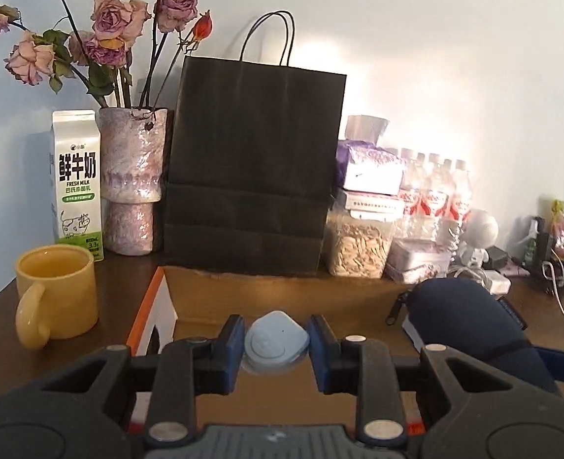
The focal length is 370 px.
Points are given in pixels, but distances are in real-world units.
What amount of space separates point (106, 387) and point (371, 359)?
0.066m

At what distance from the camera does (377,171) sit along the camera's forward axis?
547 mm

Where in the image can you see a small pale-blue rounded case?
(277, 342)

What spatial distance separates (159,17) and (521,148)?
2.548 ft

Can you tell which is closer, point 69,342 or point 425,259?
point 69,342

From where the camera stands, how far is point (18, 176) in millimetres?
616

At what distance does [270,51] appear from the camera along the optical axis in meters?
0.601

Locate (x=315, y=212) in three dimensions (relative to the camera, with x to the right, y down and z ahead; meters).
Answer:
(0.053, -0.027, 0.575)

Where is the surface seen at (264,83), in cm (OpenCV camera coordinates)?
(-2.6, -22.1, 52.7)

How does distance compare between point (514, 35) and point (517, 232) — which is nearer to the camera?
point (514, 35)

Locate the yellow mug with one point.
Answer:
[58, 293]

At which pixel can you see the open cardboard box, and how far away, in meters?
(200, 303), 0.410 meters

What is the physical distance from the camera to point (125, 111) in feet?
1.606

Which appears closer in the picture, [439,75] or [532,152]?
[439,75]

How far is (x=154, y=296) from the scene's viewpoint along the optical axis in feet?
1.114

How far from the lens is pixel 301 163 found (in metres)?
0.554

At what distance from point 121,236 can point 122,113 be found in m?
0.199

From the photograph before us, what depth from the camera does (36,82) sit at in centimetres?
38.3

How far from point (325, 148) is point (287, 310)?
0.255 meters

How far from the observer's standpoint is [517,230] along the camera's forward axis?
76.4 centimetres
